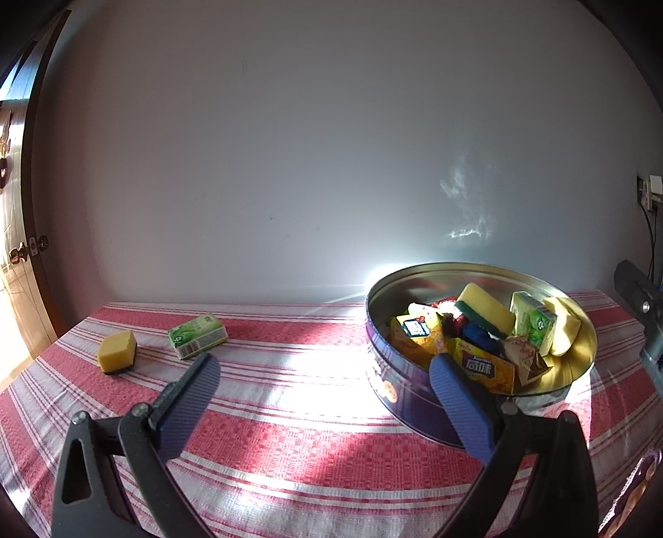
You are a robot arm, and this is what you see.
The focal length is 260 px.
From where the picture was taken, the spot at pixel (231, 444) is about 168 mm away.
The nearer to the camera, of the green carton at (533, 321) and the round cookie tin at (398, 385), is the round cookie tin.
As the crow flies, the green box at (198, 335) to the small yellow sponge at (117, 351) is 120 mm.
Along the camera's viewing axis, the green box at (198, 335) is 284 mm out.
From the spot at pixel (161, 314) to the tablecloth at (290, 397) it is 330 mm.
